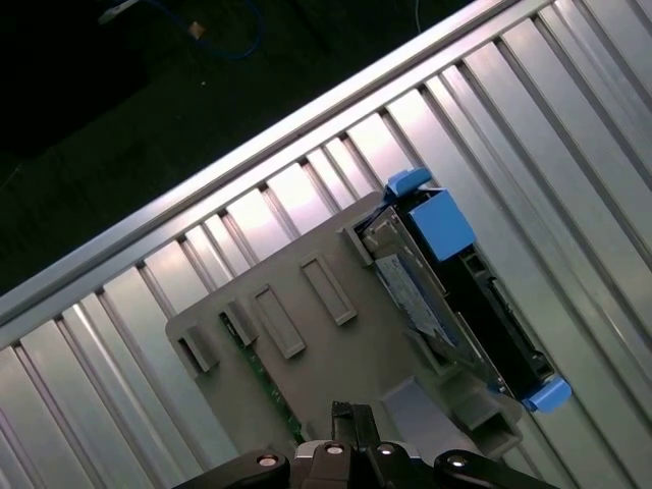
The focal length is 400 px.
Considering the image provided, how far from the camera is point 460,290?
0.18 m

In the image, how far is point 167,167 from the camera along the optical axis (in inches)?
44.90

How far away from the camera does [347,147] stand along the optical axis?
1.109 ft

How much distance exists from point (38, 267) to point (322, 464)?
4.348 ft

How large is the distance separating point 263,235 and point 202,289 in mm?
66

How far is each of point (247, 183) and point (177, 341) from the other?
0.442 feet

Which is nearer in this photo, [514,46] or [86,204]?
[514,46]

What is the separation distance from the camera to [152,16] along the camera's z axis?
116.0cm

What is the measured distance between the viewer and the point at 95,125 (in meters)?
1.14

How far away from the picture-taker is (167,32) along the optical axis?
115.9cm

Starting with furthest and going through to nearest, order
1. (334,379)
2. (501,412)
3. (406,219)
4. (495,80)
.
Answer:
1. (495,80)
2. (334,379)
3. (501,412)
4. (406,219)

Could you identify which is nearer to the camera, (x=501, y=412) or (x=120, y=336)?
(x=501, y=412)

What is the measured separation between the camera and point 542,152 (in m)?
0.34

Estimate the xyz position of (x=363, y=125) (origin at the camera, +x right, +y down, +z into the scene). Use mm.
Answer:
(31, -104, 337)

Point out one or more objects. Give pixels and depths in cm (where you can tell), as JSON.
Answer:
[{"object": "floor", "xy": [121, 122], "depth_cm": 114.3}, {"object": "blue cable", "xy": [229, 56]}]

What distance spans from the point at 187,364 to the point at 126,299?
8.1cm

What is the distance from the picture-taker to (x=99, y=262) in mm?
331

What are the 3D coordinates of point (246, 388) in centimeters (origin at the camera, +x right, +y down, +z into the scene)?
(-6.3, 10.9, 31.5)
